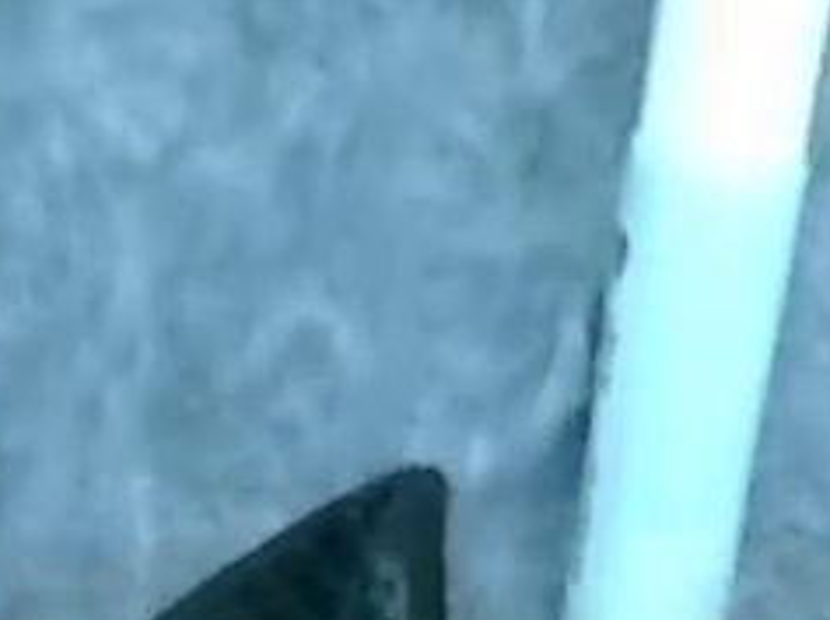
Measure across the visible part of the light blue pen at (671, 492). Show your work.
Physical span ≈ 1.2 cm
Edges: (588, 480), (744, 503)
Span in pixels = √((744 − 588)² + (503 − 480)²) = 158 px
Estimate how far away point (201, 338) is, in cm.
12.1
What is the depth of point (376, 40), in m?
0.113
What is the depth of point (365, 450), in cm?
12.4
